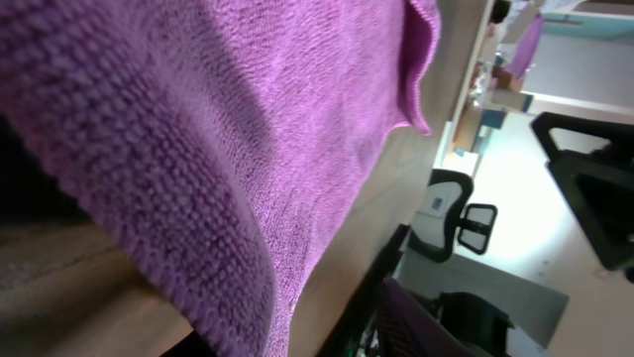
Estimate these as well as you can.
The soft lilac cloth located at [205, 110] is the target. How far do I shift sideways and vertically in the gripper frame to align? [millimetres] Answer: Go 27 millimetres to the left and 52 millimetres up.
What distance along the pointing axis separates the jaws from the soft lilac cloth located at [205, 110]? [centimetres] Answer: That'd be 0.8 centimetres.
